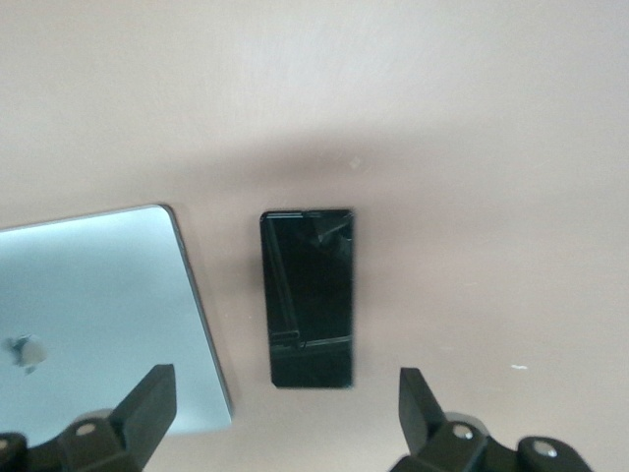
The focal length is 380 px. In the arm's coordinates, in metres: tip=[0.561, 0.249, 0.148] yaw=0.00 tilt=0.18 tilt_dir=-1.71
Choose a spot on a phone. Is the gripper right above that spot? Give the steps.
Phone: pixel (307, 245)
Going straight down, the gripper lands at: (305, 262)
Gap right in the image ≈ 0.002 m
Gap up in the image ≈ 0.014 m
Image right, in the arm's axes = (cos(yaw), sin(yaw)) = (cos(0.00), sin(0.00)) = (1.000, 0.000)
Image up, in the arm's axes = (-sin(yaw), cos(yaw)) = (0.000, 1.000)
Move = gap right * image right + gap up * image up = 0.002 * (1.000, 0.000) + 0.014 * (0.000, 1.000) = (0.002, 0.014) m
Target = tip + move = (0.561, 0.249) + (0.002, 0.014) = (0.563, 0.263) m
Distance to move = sqrt(0.002^2 + 0.014^2) = 0.014 m
Lined up (within 0.02 m)? 0.014 < 0.02, so yes
